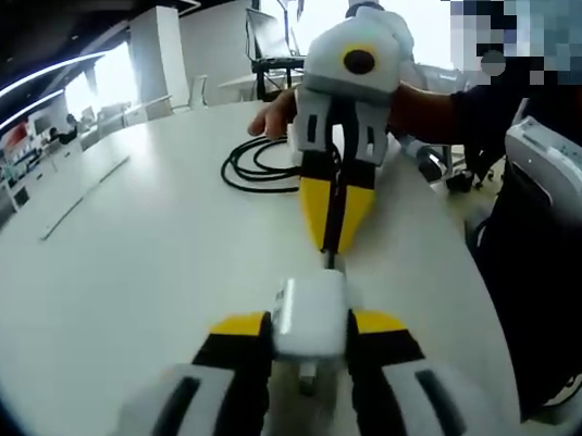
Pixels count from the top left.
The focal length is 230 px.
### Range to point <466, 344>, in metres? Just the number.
0.09

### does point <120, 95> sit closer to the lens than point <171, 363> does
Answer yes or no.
No

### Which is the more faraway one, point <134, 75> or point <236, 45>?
point <236, 45>

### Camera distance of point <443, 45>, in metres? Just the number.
2.76

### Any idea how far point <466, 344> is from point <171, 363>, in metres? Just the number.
0.18

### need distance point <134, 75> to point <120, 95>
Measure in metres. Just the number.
1.39

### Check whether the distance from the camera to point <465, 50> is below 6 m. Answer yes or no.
Yes

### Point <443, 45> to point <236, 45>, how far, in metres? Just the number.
4.23

